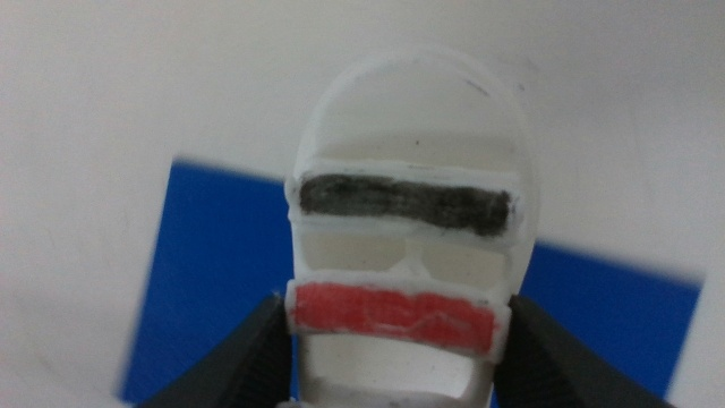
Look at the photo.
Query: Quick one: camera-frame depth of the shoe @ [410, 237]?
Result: 9.6 centimeters
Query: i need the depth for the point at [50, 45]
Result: 19.0 centimeters
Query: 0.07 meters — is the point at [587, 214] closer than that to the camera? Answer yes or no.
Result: no
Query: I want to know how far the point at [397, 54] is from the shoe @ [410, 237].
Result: 10.7 centimeters
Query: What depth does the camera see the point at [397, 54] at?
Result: 18.4 centimeters
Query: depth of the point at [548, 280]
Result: 18.2 centimeters
